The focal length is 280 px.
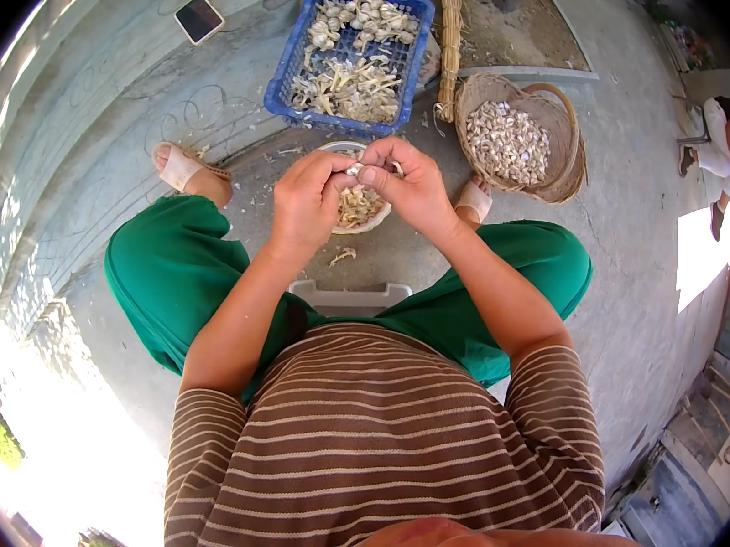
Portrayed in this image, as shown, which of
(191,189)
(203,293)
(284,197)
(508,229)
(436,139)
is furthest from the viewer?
(436,139)

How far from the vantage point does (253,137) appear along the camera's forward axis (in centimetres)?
57.2

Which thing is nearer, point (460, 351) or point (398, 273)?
point (460, 351)

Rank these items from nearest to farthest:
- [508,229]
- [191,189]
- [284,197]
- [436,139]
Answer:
[284,197], [508,229], [191,189], [436,139]

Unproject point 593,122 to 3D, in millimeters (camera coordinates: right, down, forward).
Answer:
(922, -631, 732)

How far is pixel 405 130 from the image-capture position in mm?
725

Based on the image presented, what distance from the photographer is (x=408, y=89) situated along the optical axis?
456 millimetres

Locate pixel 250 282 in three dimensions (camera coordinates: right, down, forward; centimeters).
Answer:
(-12.0, 0.9, 27.9)

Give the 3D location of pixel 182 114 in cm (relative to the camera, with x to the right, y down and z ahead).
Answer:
(-48.0, -42.7, 53.9)

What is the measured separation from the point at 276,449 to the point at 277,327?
25.8cm

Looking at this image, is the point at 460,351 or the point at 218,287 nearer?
the point at 218,287

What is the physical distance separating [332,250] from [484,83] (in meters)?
0.654

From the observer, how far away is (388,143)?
10.06 inches

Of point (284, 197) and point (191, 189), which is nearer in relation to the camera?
point (284, 197)

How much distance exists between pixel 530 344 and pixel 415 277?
0.550 m

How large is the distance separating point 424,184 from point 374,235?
21.54 inches

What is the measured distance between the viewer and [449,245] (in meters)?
0.295

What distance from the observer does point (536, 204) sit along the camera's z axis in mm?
801

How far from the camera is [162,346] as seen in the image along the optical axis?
28.6 cm

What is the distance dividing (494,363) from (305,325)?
311mm

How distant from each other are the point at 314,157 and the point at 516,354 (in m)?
0.338

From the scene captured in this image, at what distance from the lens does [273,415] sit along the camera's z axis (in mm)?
212

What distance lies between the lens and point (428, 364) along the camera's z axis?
0.943 feet
